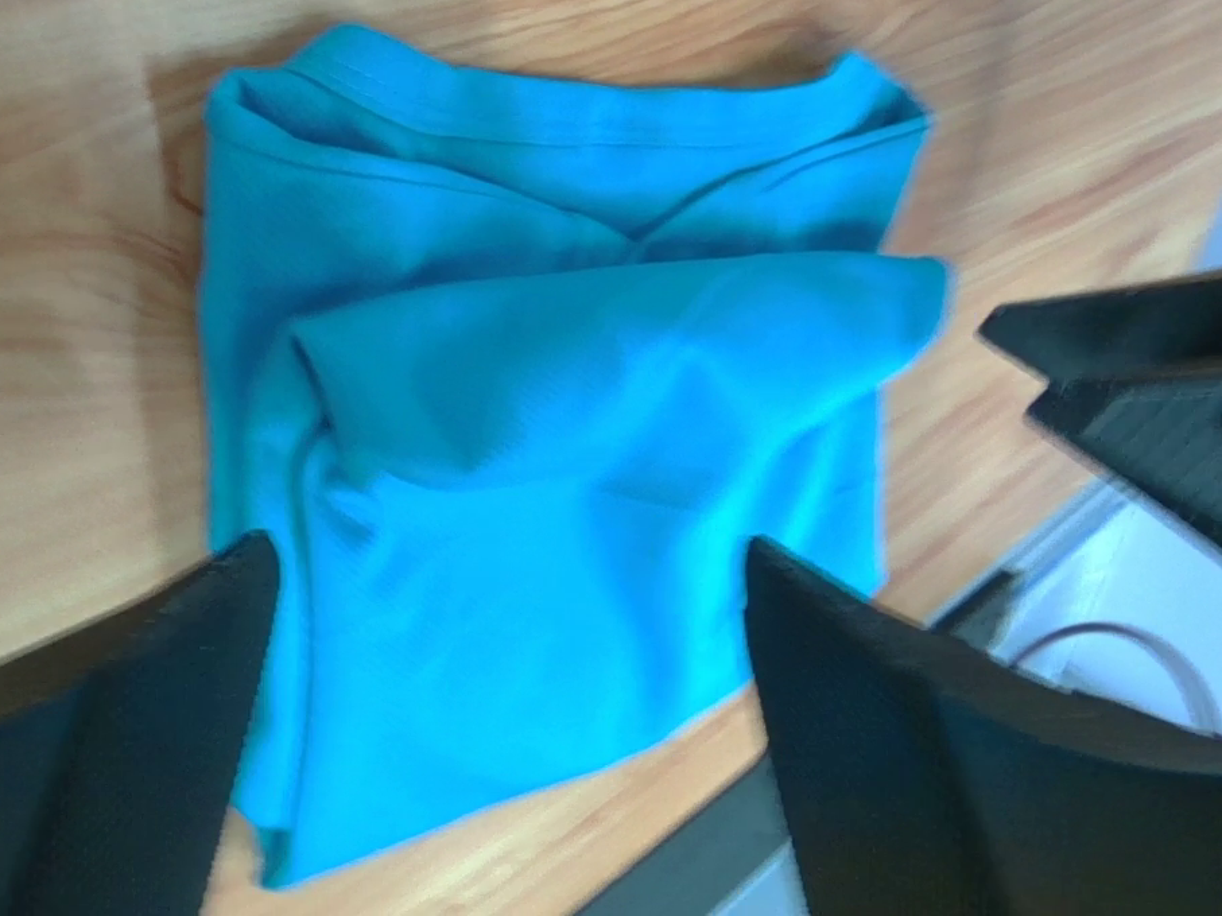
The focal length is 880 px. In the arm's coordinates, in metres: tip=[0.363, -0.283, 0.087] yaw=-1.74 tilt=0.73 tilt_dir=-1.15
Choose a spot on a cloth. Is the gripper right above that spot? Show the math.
Cloth: at (562, 318)
Where the gripper would land: (410, 472)
Gap right in the picture ≈ 0.038 m
Gap up in the picture ≈ 0.024 m
Picture right, in the arm's axes = (cos(yaw), sin(yaw)) = (cos(-1.74), sin(-1.74)) = (-0.168, -0.986)
Picture up, in the arm's axes = (-sin(yaw), cos(yaw)) = (0.986, -0.168)
Move = gap right × picture right + gap up × picture up = 0.038 × (-0.168, -0.986) + 0.024 × (0.986, -0.168) = (0.017, -0.042) m
Target = tip + move = (0.363, -0.283) + (0.017, -0.042) = (0.380, -0.325) m
Distance to move = √(0.017² + (-0.042)²) = 0.045 m
Lined up (within 0.02 m)? 0.045 ≥ 0.02, so no
